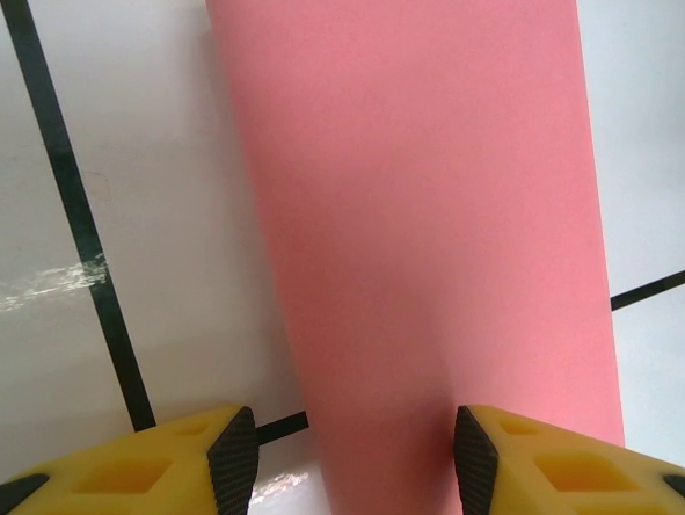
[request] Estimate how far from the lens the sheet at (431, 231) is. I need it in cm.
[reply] 9.2cm
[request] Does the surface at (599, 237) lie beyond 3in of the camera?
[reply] yes
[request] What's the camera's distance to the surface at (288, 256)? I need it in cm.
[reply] 8.3cm
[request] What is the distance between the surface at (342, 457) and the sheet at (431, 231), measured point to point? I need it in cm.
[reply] 4.9cm
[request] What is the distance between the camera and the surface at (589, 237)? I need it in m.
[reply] 0.115m
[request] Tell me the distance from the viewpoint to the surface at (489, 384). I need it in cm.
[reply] 10.1cm
